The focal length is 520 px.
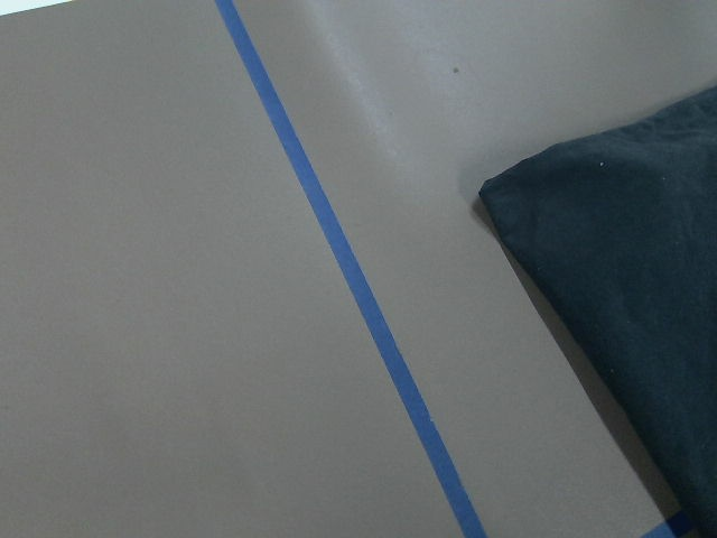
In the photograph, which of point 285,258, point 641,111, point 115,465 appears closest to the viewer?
point 115,465

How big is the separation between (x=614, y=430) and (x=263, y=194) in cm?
22.4

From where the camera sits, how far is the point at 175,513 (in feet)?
0.748

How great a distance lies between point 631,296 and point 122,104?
0.302m

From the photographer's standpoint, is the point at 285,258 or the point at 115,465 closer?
the point at 115,465

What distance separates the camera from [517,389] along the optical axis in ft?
0.889

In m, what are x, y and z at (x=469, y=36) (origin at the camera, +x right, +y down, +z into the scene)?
(0.073, -0.156, 0.345)

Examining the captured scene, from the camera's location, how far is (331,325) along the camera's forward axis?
0.874ft

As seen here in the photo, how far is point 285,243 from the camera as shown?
0.277 metres

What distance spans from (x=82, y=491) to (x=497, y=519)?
189 mm

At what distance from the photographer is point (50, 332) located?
0.244 m

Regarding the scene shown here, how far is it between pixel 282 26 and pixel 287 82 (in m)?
0.042

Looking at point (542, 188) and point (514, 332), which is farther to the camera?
point (542, 188)

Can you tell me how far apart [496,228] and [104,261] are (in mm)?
210

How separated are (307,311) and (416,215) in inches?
3.27

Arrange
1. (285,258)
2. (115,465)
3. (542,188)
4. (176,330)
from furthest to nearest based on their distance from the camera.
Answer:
(542,188) > (285,258) > (176,330) > (115,465)

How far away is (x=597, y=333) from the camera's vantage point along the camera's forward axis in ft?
0.922

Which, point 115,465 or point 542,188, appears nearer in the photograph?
point 115,465

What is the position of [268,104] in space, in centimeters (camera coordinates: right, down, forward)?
(-5.3, -9.7, 30.3)

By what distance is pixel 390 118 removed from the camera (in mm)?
313

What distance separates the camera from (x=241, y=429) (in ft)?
0.799

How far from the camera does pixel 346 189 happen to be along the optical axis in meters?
0.293

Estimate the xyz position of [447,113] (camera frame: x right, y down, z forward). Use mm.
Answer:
(55, -98, 321)
